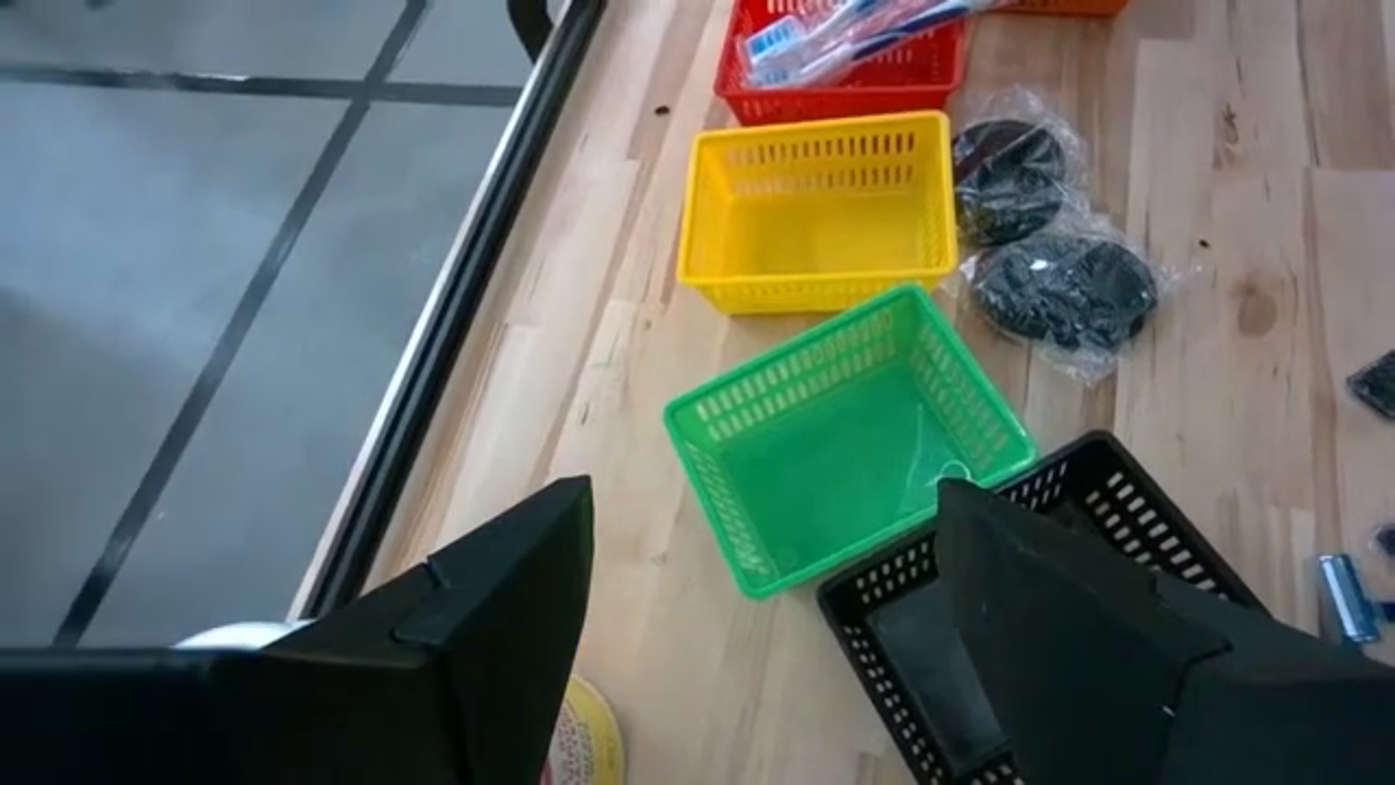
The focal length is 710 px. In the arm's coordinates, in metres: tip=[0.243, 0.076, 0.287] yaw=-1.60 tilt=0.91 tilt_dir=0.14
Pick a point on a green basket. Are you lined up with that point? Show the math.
Green basket: at (820, 437)
Where the gripper would land if it went straight down: (846, 731)
Offset right in the picture ≈ 0.002 m
Offset up in the picture ≈ 0.152 m
Picture right, in the arm's axes = (cos(yaw), sin(yaw)) = (cos(-1.60), sin(-1.60)) = (-0.029, -1.000)
Picture up, in the arm's axes = (-sin(yaw), cos(yaw)) = (1.000, -0.029)
Move = offset right * picture right + offset up * picture up = 0.002 * (-0.029, -1.000) + 0.152 * (1.000, -0.029) = (0.152, -0.006) m
Target = tip + move = (0.243, 0.076) + (0.152, -0.006) = (0.395, 0.070) m
Distance to move = sqrt(0.152^2 + (-0.006)^2) = 0.152 m
Lined up (within 0.02 m)? 0.152 >= 0.02, so no
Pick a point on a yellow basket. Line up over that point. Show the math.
Yellow basket: at (820, 197)
Where the gripper would land if it went straight down: (846, 731)
Offset right in the picture ≈ 0.018 m (as if seen from straight overhead; perspective puts the point's pixel left of the landing spot)
Offset up in the picture ≈ 0.316 m
Picture right, in the arm's axes = (cos(yaw), sin(yaw)) = (cos(-1.60), sin(-1.60)) = (-0.029, -1.000)
Picture up, in the arm's axes = (-sin(yaw), cos(yaw)) = (1.000, -0.029)
Move = offset right * picture right + offset up * picture up = 0.018 * (-0.029, -1.000) + 0.316 * (1.000, -0.029) = (0.315, -0.027) m
Target = tip + move = (0.243, 0.076) + (0.315, -0.027) = (0.558, 0.049) m
Distance to move = sqrt(0.315^2 + (-0.027)^2) = 0.316 m
Lined up already (within 0.02 m)? 0.316 >= 0.02, so no
